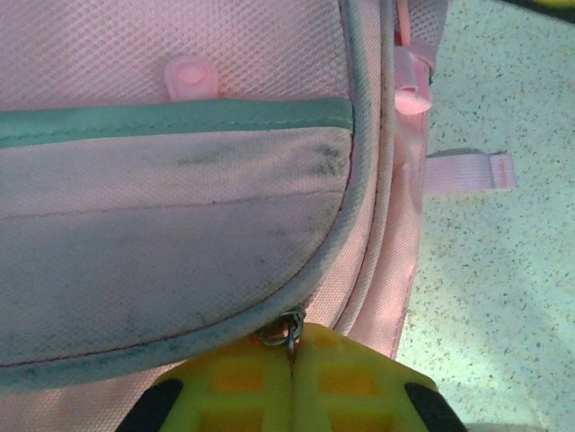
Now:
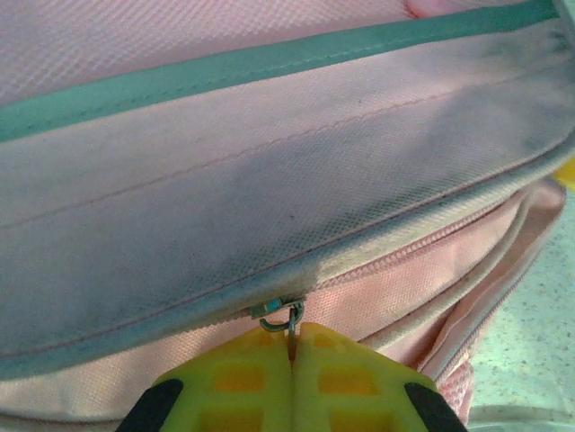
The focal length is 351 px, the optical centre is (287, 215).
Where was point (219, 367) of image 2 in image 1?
on the gripper
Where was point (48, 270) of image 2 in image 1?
out of view
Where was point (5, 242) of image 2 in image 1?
out of view
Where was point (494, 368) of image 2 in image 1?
[458, 385]
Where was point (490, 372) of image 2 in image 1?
[453, 389]
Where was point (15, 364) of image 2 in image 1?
out of view
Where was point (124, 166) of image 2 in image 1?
out of view
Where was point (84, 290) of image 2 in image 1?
out of view
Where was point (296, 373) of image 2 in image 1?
on the gripper
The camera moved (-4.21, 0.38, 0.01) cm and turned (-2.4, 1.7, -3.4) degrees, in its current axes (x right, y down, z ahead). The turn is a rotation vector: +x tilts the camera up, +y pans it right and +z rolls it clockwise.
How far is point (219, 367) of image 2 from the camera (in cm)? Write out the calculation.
Match in image 1: it moves with the camera, so can't triangulate
Depth by eye ≈ 6.8 cm
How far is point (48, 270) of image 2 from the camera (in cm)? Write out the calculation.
Match in image 1: out of view, so can't triangulate
Depth by eye ≈ 7.3 cm
